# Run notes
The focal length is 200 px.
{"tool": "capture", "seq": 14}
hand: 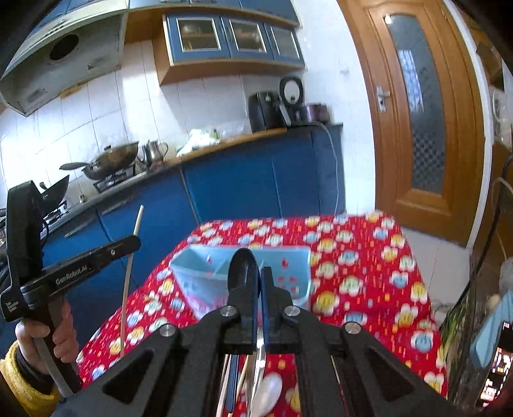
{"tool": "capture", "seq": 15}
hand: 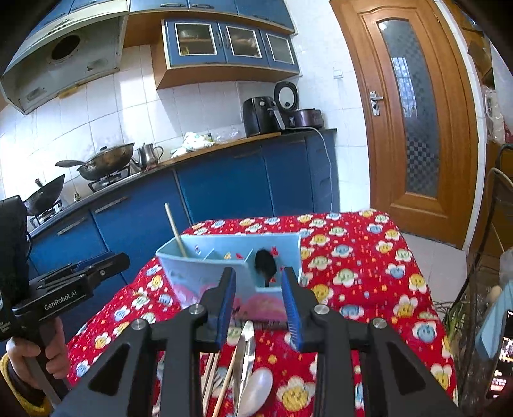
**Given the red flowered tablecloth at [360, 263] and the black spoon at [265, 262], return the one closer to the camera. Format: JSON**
{"answer": "black spoon"}

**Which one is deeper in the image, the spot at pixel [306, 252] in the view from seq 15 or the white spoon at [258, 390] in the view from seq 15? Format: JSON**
{"answer": "spot at pixel [306, 252] in the view from seq 15"}

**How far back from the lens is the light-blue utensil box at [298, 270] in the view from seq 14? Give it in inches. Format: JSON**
{"answer_in": 9.7}

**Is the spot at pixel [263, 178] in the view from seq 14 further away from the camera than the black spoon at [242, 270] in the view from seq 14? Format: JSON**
{"answer": true}

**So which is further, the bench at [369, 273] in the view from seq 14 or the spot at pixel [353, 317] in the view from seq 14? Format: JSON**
{"answer": "bench at [369, 273] in the view from seq 14"}

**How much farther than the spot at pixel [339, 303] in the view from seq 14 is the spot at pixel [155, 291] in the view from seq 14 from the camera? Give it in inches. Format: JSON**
{"answer_in": 4.5}

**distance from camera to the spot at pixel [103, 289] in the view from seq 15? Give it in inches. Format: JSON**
{"answer_in": 23.6}

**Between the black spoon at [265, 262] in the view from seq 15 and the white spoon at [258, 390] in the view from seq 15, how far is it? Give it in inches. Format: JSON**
{"answer_in": 6.0}

